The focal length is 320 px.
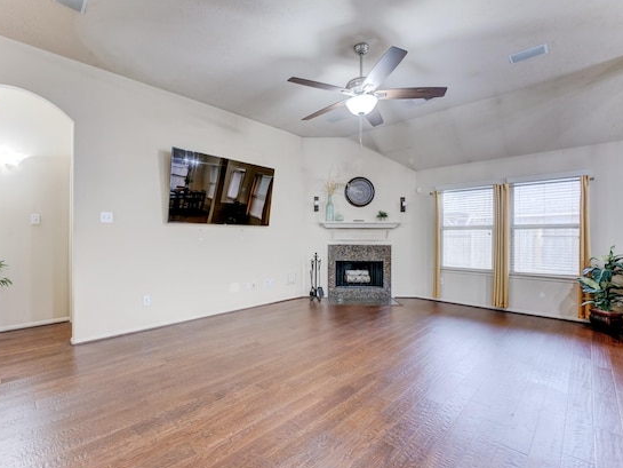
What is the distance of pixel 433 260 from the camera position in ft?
19.4

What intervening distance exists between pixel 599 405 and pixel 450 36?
10.3ft

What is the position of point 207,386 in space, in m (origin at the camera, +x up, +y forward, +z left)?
(-1.19, 2.46, 0.82)

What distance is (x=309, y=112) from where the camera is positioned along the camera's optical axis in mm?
4753

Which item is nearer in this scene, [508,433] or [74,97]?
[508,433]

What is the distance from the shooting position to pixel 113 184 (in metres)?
3.55

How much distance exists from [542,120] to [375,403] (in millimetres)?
4342

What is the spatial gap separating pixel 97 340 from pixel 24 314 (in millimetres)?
1296

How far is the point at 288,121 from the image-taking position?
5.11m

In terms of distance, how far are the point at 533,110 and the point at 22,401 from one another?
6.05m

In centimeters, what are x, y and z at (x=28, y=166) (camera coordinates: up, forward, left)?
(84, 382, 354)

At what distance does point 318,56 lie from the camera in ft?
10.5

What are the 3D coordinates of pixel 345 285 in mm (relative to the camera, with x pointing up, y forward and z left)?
(-972, 6037, -634)

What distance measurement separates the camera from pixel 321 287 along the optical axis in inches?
235

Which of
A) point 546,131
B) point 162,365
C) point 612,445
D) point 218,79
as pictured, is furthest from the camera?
point 546,131

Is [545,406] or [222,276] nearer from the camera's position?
[545,406]

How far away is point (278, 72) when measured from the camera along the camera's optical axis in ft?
11.6

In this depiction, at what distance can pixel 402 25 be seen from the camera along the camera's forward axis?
2.75 meters

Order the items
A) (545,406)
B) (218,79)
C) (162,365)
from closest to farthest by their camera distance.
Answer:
(545,406) → (162,365) → (218,79)

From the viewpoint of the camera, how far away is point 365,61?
3.29m

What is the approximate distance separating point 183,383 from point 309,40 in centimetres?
317

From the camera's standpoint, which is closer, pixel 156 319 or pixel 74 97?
pixel 74 97

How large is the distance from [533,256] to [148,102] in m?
5.89
